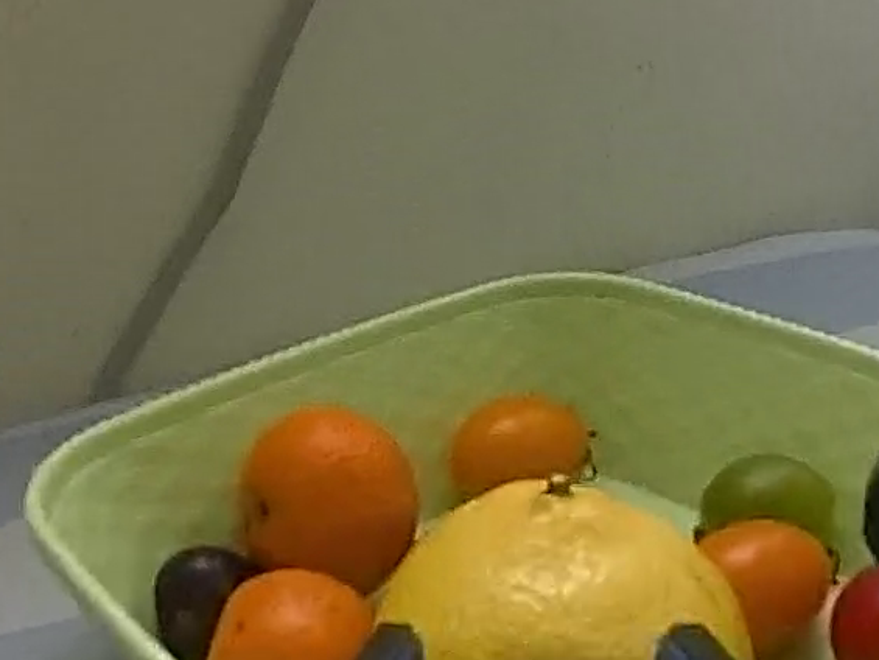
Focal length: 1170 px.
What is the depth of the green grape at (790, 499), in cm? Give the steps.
Real size ≈ 3.1 cm
Edges: (702, 491), (838, 504)
Size in pixels = √((838 − 702)² + (504 − 491)²) = 137 px
Distance = focal length × real size ÷ size in pixels = 1170 × 3.1 ÷ 137 = 26.5 cm
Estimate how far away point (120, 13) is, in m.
0.335
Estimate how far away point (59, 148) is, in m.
0.342
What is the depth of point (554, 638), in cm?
16.9
